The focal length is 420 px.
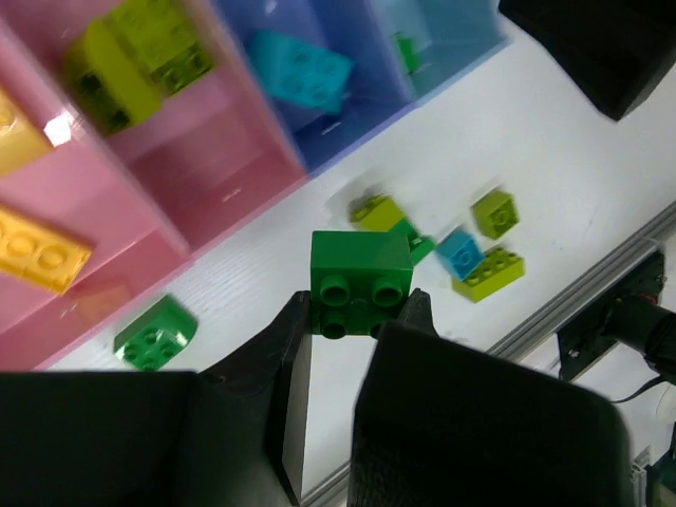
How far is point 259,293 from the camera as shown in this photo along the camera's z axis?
319 mm

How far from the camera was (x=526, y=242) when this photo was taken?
1.424ft

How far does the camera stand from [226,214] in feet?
0.75

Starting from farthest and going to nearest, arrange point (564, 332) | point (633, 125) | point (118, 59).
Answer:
point (564, 332) → point (633, 125) → point (118, 59)

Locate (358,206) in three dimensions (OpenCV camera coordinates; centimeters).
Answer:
(1.6, -4.0, 32.9)

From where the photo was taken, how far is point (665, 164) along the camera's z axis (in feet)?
1.62

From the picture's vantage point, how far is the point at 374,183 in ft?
1.07

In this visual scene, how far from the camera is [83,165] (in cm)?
23.6

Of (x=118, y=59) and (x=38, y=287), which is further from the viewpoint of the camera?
(x=38, y=287)

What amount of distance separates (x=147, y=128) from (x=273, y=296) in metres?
0.15

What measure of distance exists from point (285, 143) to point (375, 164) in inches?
4.79

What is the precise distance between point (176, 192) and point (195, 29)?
0.10 m

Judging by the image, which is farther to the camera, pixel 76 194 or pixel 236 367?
pixel 76 194

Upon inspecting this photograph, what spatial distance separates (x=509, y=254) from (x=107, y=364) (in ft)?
1.16

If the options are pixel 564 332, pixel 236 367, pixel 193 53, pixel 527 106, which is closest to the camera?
pixel 236 367

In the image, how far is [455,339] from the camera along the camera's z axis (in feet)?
1.44

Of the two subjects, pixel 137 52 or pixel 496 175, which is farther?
pixel 496 175

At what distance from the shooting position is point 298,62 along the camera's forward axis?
23.0 centimetres

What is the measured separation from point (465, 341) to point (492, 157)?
7.75 inches

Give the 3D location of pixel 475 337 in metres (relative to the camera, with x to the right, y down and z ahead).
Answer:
(0.151, 0.088, 0.455)

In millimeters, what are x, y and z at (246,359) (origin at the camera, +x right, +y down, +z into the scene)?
(-20, 22, 90)

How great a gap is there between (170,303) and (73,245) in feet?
0.23

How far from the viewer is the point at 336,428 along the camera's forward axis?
0.41 m
